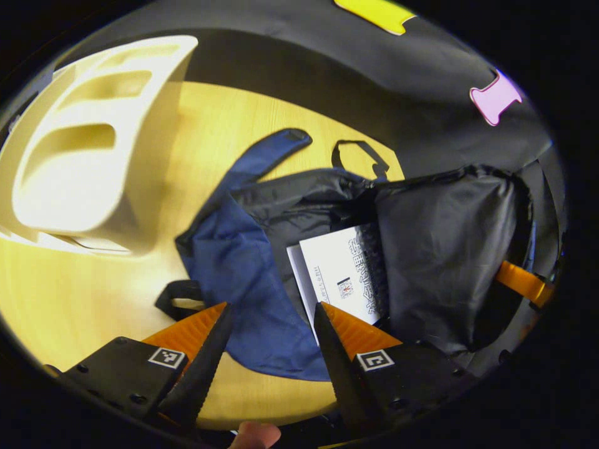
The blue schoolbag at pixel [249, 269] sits 21.3 cm from the camera.
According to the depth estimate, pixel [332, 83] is 32.3 cm from the camera.
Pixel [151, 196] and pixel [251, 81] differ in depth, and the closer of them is pixel [151, 196].
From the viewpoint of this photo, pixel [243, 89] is 32.4 cm away.
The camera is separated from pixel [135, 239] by 14.5 cm.
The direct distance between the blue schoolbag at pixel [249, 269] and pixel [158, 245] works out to 12.0 cm.
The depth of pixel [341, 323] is 11.0 cm.
